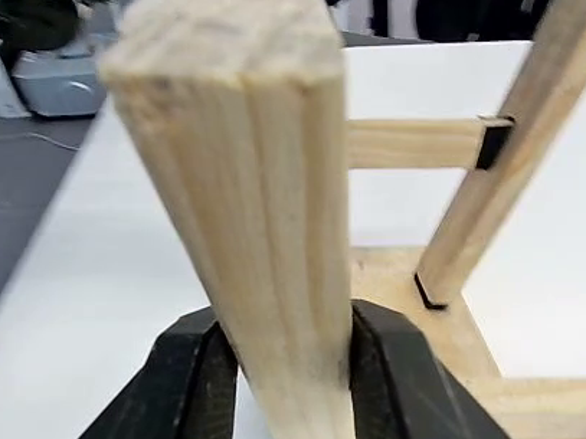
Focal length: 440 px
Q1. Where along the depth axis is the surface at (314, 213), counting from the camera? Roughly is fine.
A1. 6 centimeters.

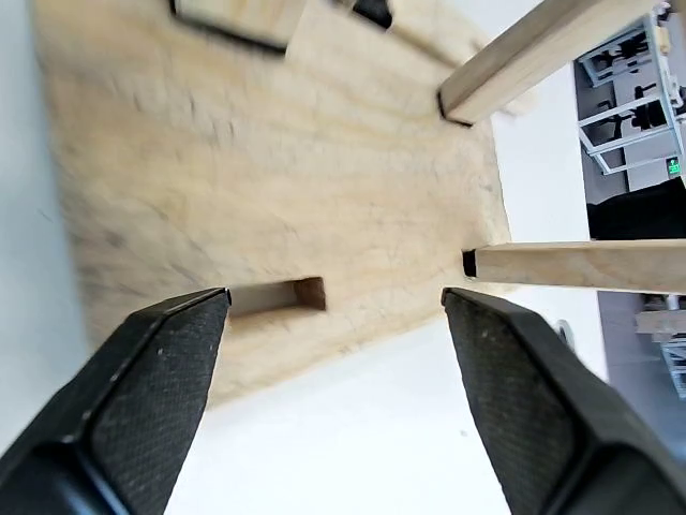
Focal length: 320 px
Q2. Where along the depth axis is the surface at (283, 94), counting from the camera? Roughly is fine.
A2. 13 centimeters.

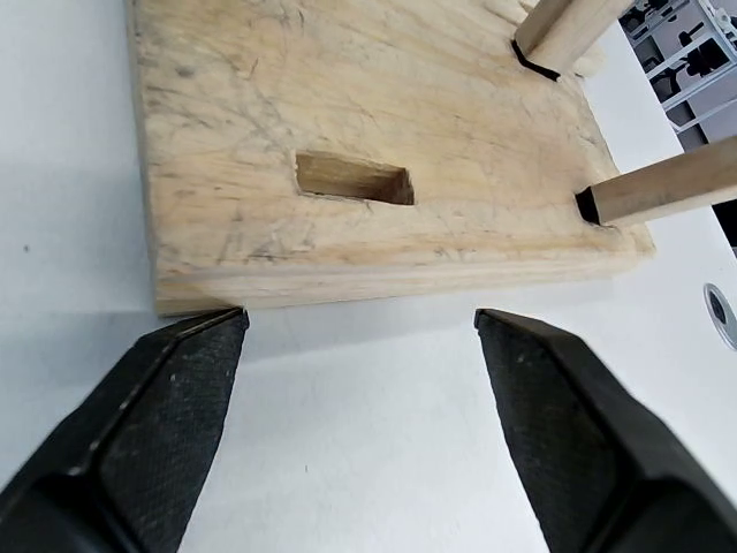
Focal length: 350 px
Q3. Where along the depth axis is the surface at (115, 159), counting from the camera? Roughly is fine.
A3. 10 centimeters.

